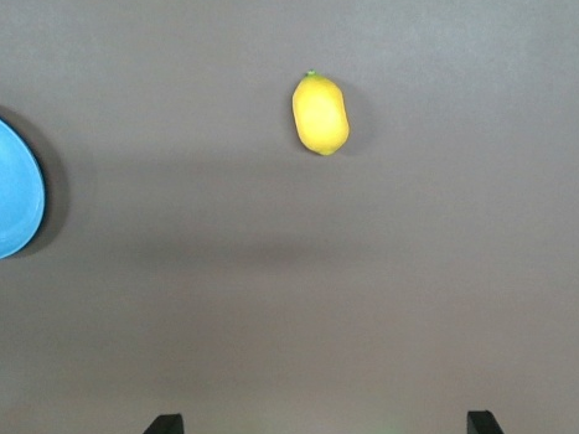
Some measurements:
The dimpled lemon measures 55 mm across.
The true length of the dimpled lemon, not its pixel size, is 94 mm.
